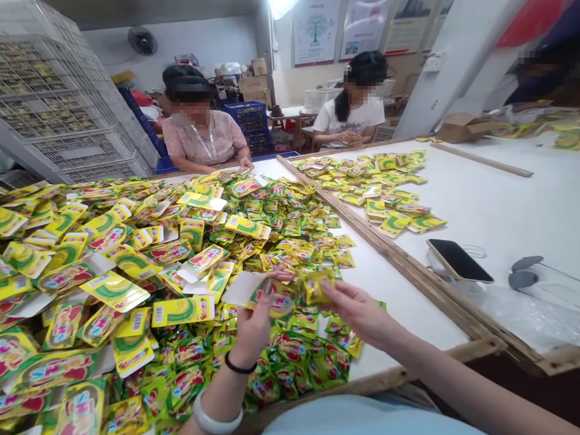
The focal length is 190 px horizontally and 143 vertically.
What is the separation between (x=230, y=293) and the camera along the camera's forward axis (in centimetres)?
24.6

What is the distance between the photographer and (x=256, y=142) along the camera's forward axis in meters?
2.888

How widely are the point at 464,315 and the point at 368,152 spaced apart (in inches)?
44.25

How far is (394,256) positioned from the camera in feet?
1.816

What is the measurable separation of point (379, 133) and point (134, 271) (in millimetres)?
3927

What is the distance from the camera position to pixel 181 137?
945 mm

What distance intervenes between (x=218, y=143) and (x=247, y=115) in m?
1.902

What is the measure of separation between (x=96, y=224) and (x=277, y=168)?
0.870m

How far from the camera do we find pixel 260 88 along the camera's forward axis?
3.550 m

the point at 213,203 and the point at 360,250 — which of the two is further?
the point at 360,250

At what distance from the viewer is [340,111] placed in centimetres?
124.8

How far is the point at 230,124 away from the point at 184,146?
30.2 cm

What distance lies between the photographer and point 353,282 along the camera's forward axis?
503mm

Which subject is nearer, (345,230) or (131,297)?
(131,297)

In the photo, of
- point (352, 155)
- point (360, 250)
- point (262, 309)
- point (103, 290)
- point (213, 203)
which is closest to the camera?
point (262, 309)

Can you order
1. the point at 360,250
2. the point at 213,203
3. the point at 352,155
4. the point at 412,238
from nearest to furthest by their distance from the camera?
the point at 213,203 < the point at 360,250 < the point at 412,238 < the point at 352,155

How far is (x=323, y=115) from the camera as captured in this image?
126.2 cm

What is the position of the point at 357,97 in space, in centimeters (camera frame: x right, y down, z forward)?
(36.5, -89.4, 113.8)

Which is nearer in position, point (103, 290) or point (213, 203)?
point (103, 290)

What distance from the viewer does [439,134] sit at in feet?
4.559

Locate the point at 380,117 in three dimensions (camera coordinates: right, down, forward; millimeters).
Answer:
(572, -866, 1344)

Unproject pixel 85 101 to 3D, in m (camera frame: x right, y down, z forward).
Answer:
(-1.411, -1.064, 1.134)

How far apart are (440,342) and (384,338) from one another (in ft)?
0.869
